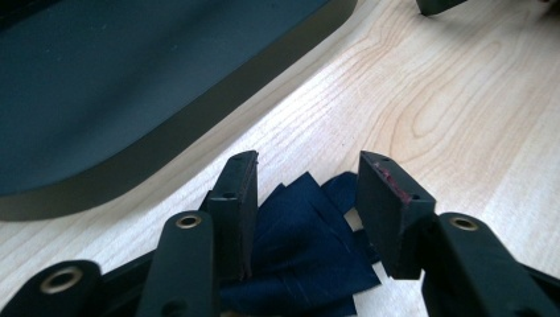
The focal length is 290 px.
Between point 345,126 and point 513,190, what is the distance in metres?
0.089

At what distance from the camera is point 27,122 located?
0.476 feet

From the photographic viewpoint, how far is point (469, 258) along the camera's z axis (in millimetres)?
55

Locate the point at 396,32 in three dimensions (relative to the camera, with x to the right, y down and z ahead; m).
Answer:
(0.078, -0.085, 0.190)

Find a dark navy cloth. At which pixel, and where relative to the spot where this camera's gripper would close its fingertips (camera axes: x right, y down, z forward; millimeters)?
(311, 252), offset (2, 26, -10)

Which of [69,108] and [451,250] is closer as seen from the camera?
[451,250]

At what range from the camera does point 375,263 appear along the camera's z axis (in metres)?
0.103

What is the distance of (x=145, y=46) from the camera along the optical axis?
0.562 ft

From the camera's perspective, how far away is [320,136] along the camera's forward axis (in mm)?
152

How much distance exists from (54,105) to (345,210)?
15.8 cm

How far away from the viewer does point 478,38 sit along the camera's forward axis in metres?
0.191

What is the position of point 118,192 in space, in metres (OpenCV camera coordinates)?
(-0.073, 0.015, 0.129)

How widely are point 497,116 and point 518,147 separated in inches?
0.80

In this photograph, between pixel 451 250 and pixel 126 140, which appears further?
pixel 126 140

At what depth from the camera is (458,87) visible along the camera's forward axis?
0.562 feet

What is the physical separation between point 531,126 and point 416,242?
0.476 feet

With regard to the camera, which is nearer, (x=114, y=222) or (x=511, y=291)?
(x=511, y=291)

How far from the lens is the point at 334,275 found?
0.099 m
